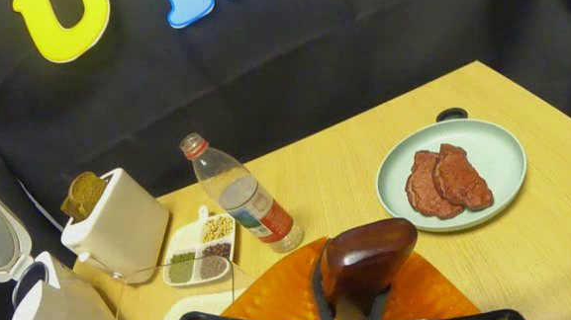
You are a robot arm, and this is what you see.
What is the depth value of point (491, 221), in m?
0.289

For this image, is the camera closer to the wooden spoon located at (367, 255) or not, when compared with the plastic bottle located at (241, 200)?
yep

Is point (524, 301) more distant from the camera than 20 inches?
nope

